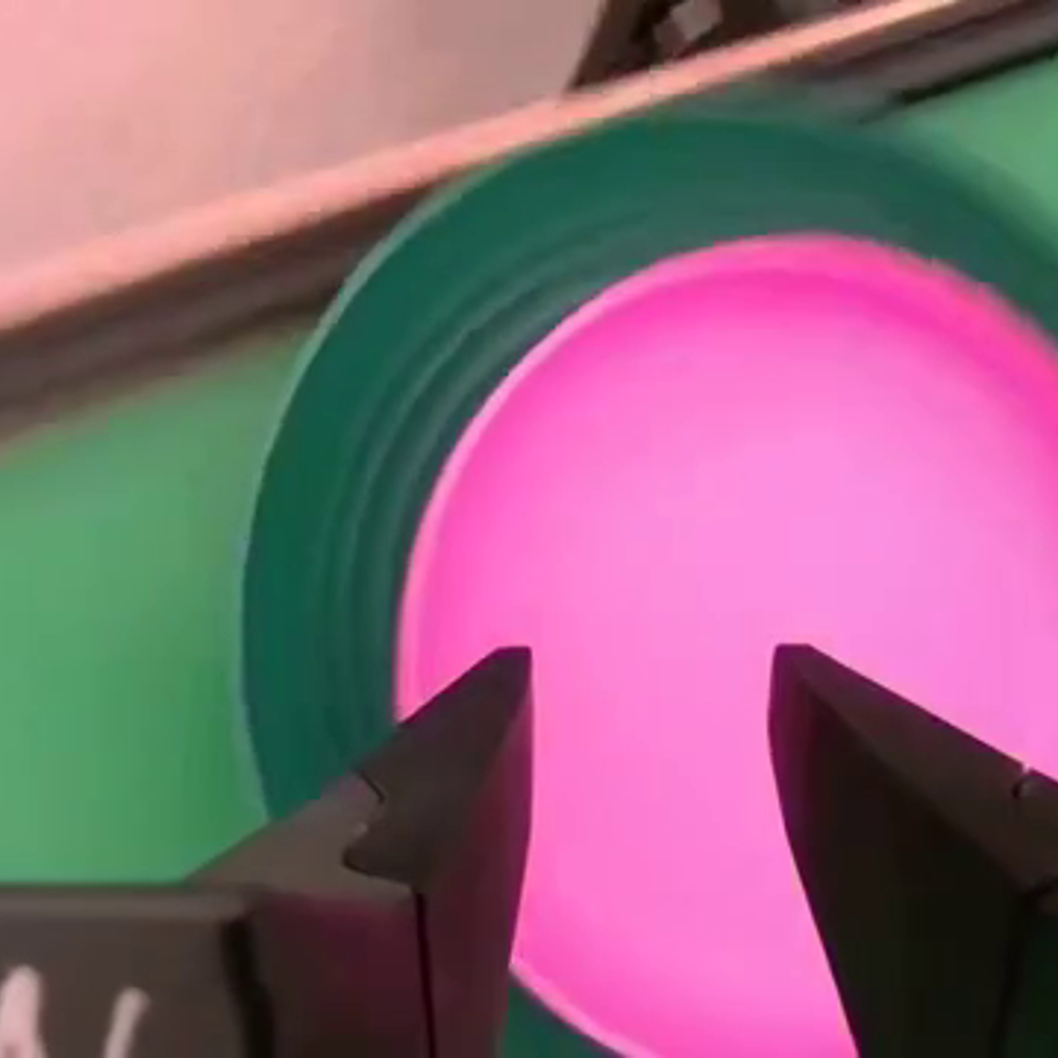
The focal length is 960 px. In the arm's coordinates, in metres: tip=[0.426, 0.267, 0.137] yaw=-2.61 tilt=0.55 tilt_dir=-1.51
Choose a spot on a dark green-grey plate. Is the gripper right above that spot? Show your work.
Dark green-grey plate: at (321, 530)
Spot straight below the gripper: (463, 685)
Error right in the picture ≈ -0.036 m
Error up in the picture ≈ 0.033 m
Picture right, in the arm's axes = (cos(yaw), sin(yaw)) = (cos(-2.61), sin(-2.61)) = (-0.862, -0.507)
Picture up, in the arm's axes = (-sin(yaw), cos(yaw)) = (0.507, -0.862)
Move = error right × picture right + error up × picture up = -0.036 × (-0.862, -0.507) + 0.033 × (0.507, -0.862) = (0.048, -0.010) m
New position = tip + move = (0.426, 0.267) + (0.048, -0.010) = (0.474, 0.257) m
Length of the move = √(0.048² + (-0.010)²) = 0.049 m
Lined up (within 0.02 m)? 0.049 ≥ 0.02, so no
